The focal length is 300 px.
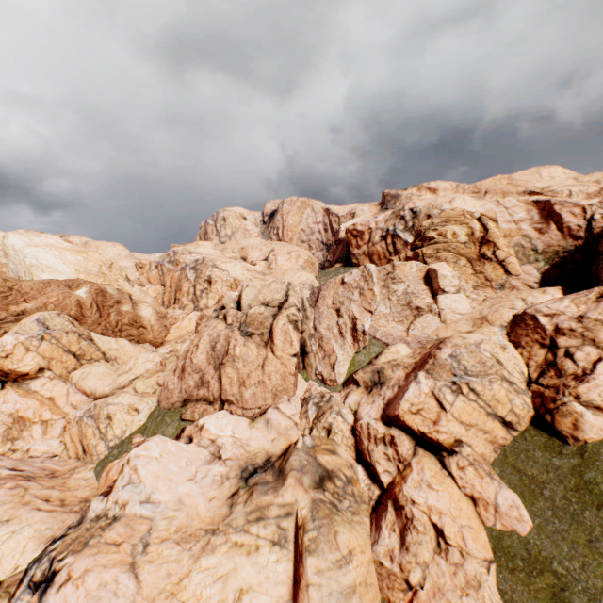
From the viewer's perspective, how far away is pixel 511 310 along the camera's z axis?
60.0ft

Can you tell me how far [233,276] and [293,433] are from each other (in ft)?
176

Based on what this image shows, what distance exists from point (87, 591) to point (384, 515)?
11.0m

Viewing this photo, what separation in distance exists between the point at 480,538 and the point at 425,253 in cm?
1848

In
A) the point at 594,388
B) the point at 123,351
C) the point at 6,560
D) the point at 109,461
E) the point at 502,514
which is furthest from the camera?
the point at 123,351

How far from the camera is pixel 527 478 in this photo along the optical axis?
12070mm

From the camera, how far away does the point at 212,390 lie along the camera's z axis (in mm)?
21781

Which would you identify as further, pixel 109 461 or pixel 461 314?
pixel 109 461

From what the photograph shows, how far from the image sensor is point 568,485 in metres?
11.1

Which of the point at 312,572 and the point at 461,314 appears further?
the point at 461,314

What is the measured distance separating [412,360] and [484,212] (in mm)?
14224

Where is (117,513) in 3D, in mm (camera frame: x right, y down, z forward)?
(-7632, 8764, 12492)

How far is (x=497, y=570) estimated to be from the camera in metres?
10.4

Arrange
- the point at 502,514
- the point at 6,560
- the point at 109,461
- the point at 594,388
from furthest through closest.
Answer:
the point at 109,461 → the point at 6,560 → the point at 594,388 → the point at 502,514

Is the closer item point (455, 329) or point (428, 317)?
point (455, 329)

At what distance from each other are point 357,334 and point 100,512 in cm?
1618

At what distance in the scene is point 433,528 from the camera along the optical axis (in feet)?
38.8

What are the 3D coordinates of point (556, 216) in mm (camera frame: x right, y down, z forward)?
(17897, -5988, 21172)

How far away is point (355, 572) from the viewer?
10750mm

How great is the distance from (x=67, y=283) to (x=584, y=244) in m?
53.9

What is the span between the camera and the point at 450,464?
1322 cm

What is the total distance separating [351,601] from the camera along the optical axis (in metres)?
9.97

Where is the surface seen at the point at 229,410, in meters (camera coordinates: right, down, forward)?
(-4.68, 7.07, 19.58)
